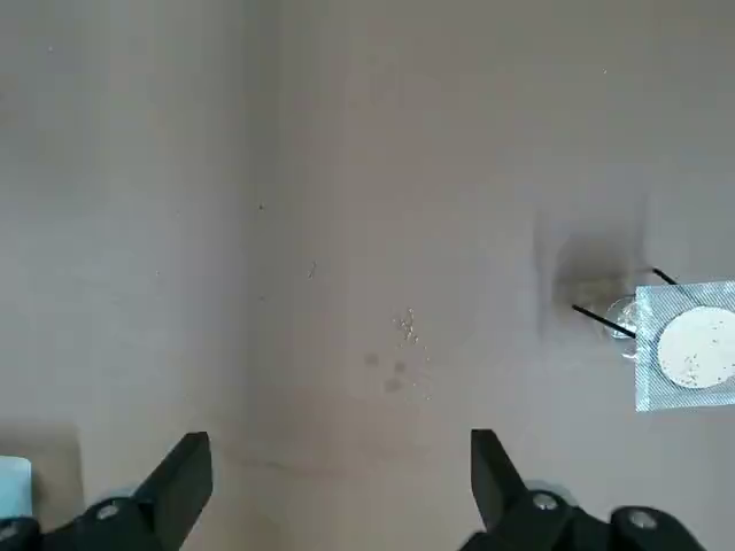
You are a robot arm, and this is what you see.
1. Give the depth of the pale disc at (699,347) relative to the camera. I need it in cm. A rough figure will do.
About 42 centimeters
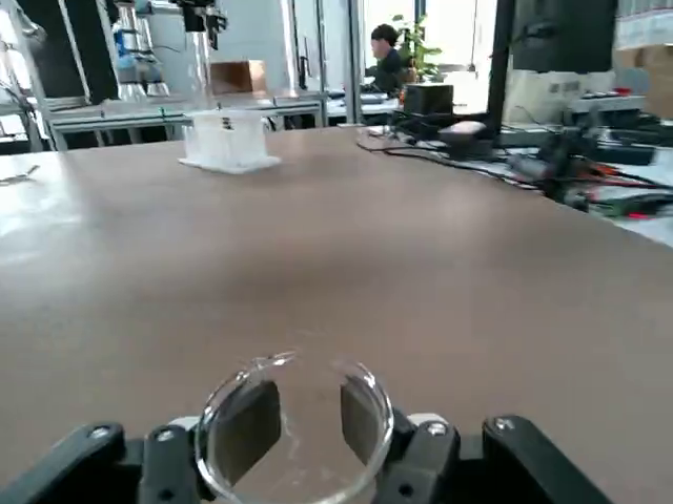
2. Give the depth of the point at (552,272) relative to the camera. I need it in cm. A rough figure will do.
About 32 centimeters
